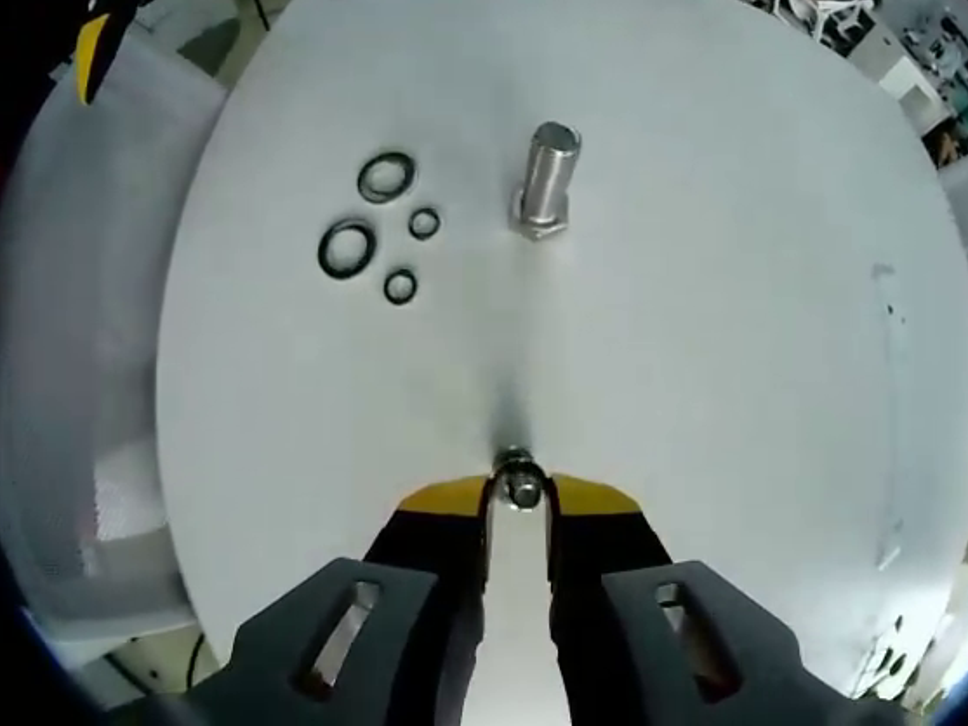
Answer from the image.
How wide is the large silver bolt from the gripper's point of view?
It's about 1.9 centimeters across.
